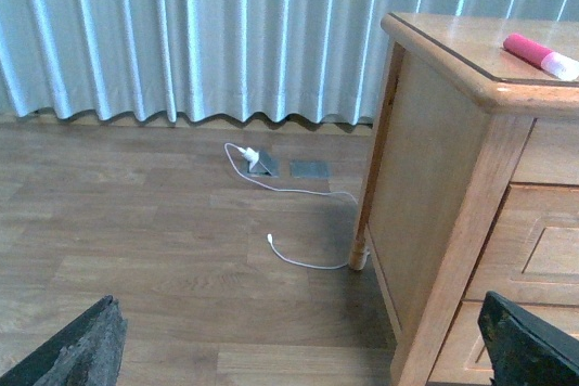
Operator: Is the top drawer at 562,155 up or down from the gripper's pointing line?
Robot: Down.
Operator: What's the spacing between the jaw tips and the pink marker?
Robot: 390 mm.
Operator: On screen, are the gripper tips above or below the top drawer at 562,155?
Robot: Below.
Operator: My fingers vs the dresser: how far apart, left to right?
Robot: 212 mm to the right.
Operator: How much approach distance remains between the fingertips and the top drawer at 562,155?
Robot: 294 mm.
